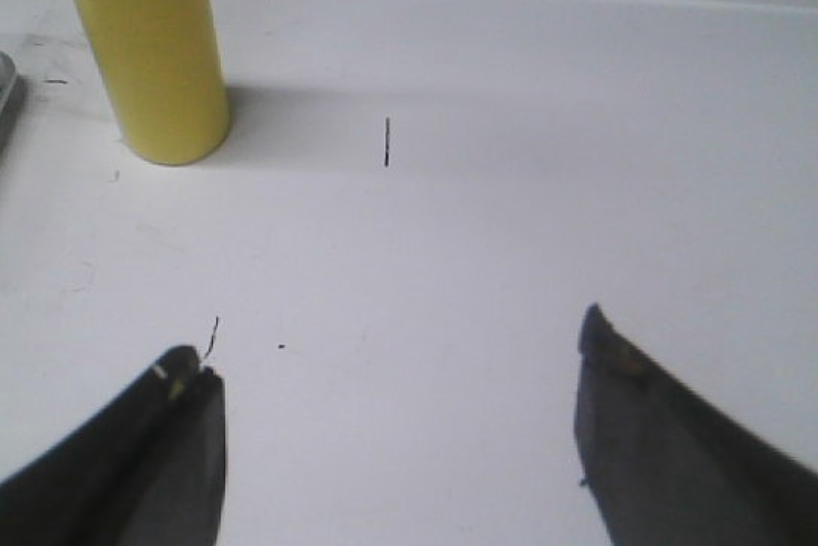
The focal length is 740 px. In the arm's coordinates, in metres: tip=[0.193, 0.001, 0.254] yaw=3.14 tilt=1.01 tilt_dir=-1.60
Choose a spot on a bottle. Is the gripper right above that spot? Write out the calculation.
Bottle: pixel (138, 12)
Spot straight below the gripper: below the image
Gap right in the image ≈ -0.107 m
Gap up in the image ≈ 0.222 m
Image right, in the arm's axes = (cos(yaw), sin(yaw)) = (cos(3.14), sin(3.14)) = (-1.000, 0.002)
Image up, in the arm's axes = (-sin(yaw), cos(yaw)) = (-0.002, -1.000)
Move = gap right × image right + gap up × image up = -0.107 × (-1.000, 0.002) + 0.222 × (-0.002, -1.000) = (0.107, -0.222) m
Target = tip + move = (0.193, 0.001) + (0.107, -0.222) = (0.300, -0.221) m
Distance to move = √(0.107² + (-0.222)²) = 0.246 m
Lined up (within 0.02 m)? 0.246 ≥ 0.02, so no
